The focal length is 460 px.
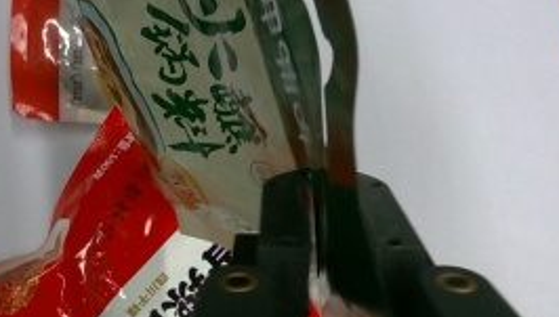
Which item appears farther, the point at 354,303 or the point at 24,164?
the point at 24,164

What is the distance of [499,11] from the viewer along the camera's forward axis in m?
0.382

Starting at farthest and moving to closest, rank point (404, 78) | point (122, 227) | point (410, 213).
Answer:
point (404, 78) → point (410, 213) → point (122, 227)

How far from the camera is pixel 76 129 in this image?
24.4 centimetres

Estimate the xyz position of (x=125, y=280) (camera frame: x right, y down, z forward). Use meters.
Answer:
(-0.075, 0.059, 0.217)

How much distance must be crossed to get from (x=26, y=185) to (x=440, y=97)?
27.4 centimetres

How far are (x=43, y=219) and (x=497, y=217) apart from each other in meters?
0.291

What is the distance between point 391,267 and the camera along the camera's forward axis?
0.072m

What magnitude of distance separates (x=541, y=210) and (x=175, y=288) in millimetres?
274

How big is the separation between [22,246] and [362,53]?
24.0 centimetres

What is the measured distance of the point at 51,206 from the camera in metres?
0.229

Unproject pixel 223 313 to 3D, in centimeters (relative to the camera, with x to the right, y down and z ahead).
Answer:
(-0.8, 2.1, 6.1)

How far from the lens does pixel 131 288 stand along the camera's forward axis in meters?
0.219

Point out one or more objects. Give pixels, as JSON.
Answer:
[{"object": "pale packet", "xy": [196, 87]}]

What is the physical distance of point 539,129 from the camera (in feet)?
1.183

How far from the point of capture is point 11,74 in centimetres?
22.5

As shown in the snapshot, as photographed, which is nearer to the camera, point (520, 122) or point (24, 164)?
point (24, 164)

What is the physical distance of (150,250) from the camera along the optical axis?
22.4cm
